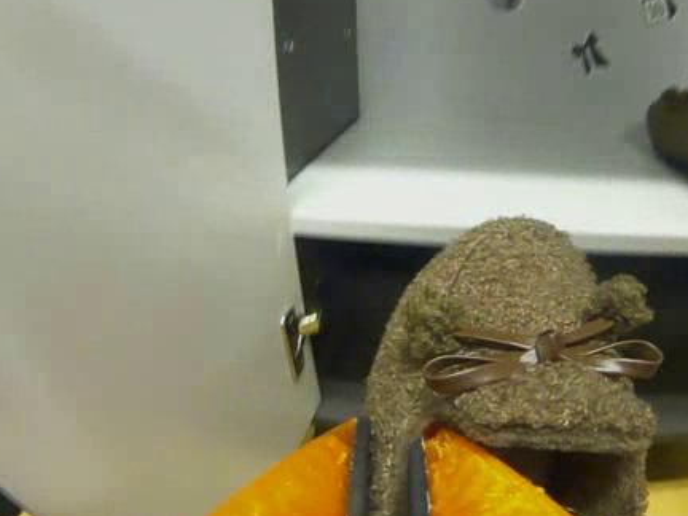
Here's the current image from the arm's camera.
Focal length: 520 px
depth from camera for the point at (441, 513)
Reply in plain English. Measured from the camera, the point at (441, 513) is 95 mm away.
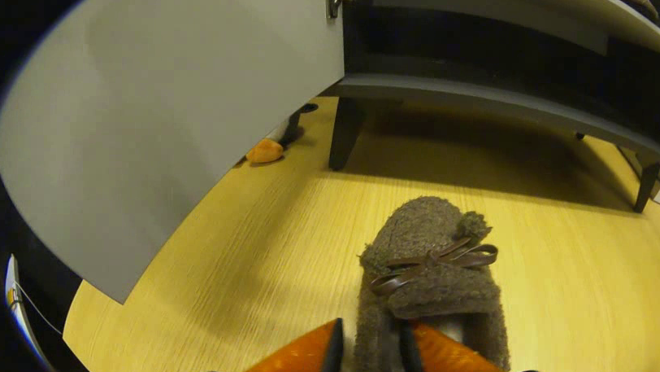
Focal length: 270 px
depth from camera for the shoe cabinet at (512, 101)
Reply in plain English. Measured from the camera, the shoe cabinet at (512, 101) is 173 mm away.
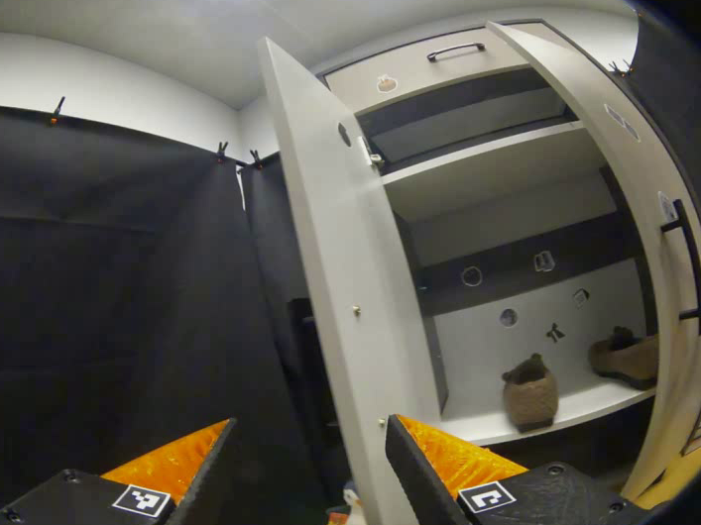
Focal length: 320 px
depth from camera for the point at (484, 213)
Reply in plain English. Measured from the camera, the point at (484, 213) is 673 mm away.
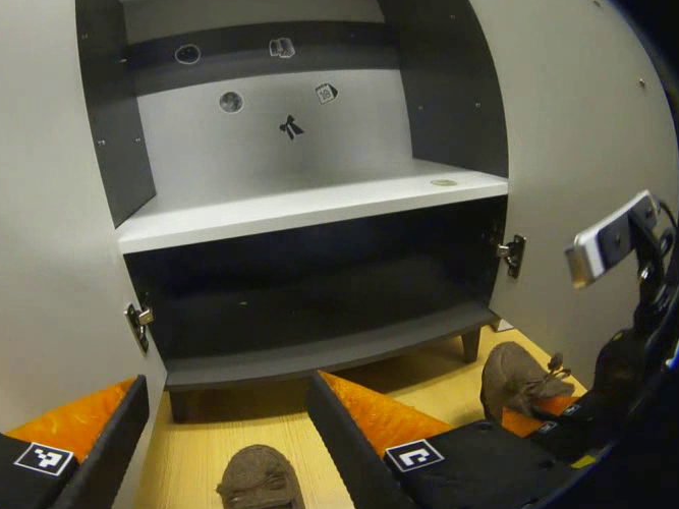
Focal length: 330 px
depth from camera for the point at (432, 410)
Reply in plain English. Measured from the camera, the point at (432, 410) is 402 mm away.
